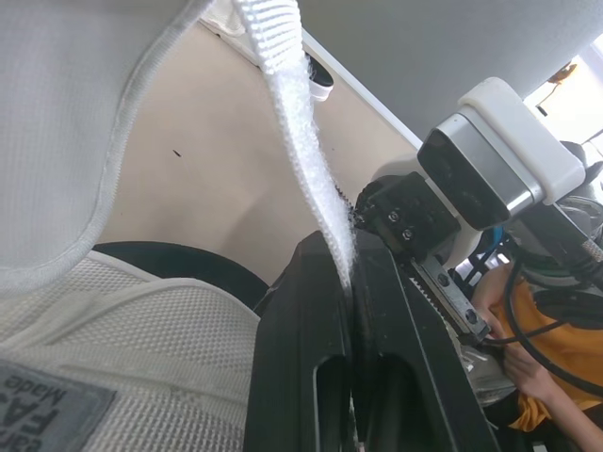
From the viewpoint of this photo, the spot at [167, 403] is 9.7 cm away.
Between the spot at [185, 260] and the spot at [177, 188], the object deeper in the scene is the spot at [177, 188].
Taking depth into account, the spot at [37, 367] and the spot at [131, 20] are 8.9 cm apart.
